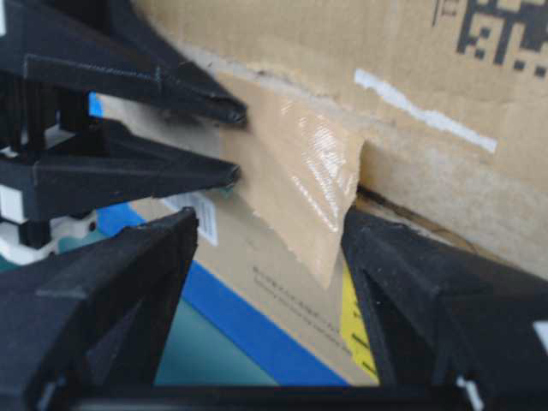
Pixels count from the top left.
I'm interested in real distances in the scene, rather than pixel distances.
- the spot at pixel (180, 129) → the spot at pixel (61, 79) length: 7 cm
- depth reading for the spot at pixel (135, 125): 23 cm
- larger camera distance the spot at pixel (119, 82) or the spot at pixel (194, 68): the spot at pixel (194, 68)
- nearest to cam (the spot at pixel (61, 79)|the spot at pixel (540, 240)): the spot at pixel (540, 240)
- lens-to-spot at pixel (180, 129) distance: 21 cm
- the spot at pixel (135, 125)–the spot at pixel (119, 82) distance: 8 cm
